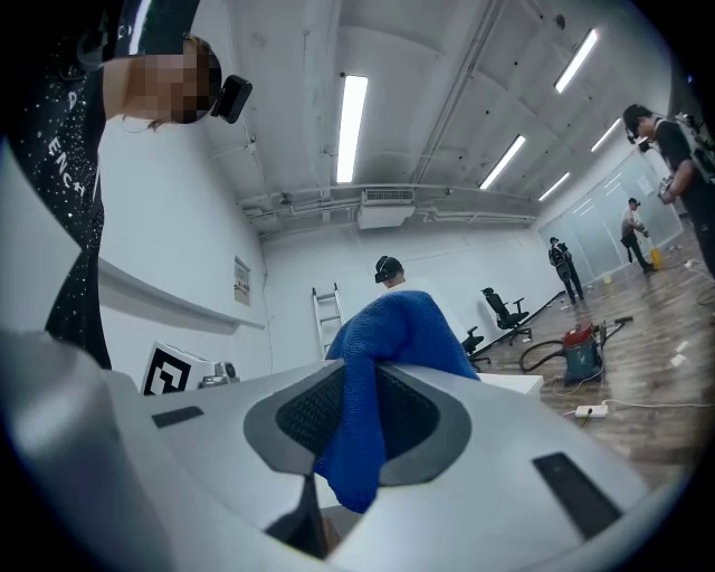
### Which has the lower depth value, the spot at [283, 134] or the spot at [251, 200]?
The spot at [283, 134], I think.

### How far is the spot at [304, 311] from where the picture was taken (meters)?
2.63 m.

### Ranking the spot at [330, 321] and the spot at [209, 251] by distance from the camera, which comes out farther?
The spot at [330, 321], it's more distant.

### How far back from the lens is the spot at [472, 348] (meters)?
It's 2.26 m away.

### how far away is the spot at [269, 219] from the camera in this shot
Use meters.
Looks like 2.58 m.

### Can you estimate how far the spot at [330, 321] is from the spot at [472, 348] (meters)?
About 2.27 m.

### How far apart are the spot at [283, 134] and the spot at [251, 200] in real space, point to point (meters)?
Just about 0.99 m.

